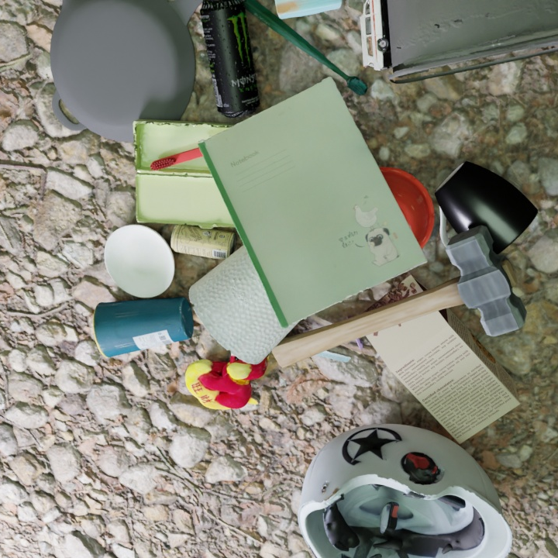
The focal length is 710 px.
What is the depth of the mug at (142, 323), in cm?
97.7
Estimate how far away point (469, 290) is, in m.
0.842
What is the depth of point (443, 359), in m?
0.881
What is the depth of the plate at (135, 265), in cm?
96.7
